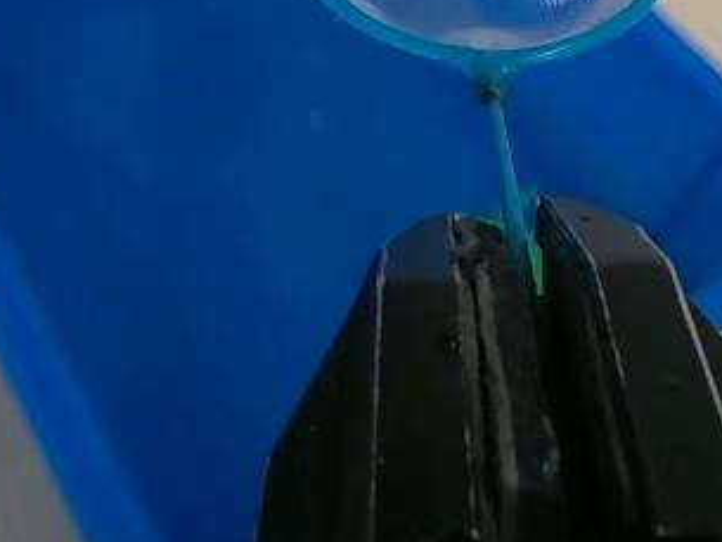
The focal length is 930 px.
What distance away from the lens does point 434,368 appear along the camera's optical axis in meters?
0.065

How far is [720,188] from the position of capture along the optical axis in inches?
9.95

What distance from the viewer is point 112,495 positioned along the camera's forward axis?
16.9cm

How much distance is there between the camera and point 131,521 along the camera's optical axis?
167 millimetres

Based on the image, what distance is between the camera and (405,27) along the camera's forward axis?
0.533 feet

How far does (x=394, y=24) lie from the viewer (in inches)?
6.33

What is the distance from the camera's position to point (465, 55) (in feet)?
0.519

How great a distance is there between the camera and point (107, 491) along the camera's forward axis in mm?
169

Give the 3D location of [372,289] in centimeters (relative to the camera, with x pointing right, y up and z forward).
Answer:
(0.1, -0.1, 7.6)

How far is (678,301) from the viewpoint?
69 millimetres

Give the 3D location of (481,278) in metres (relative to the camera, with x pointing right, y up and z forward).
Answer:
(0.010, 0.000, 0.076)
